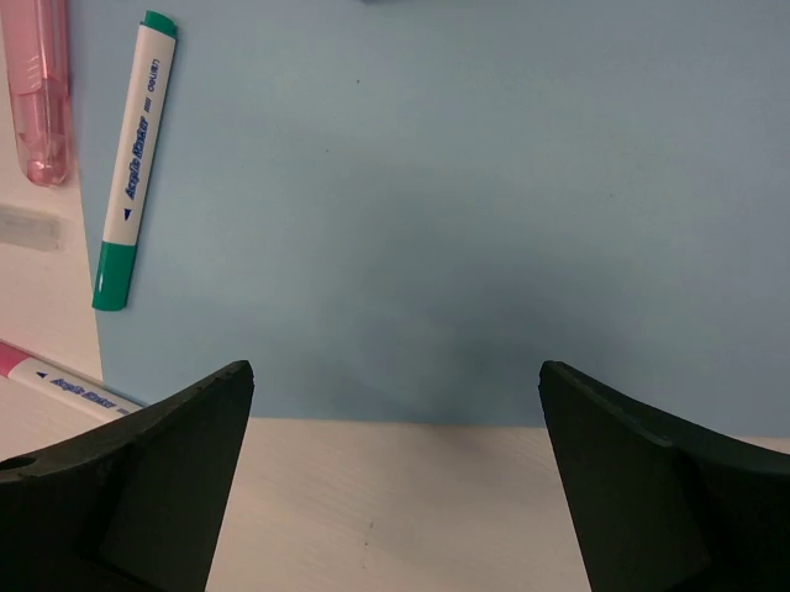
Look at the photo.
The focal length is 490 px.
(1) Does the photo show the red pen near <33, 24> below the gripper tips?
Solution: no
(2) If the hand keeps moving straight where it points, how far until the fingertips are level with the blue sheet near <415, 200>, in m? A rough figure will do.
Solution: around 0.07 m
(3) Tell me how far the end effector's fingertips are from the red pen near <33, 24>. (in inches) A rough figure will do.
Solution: around 8 in
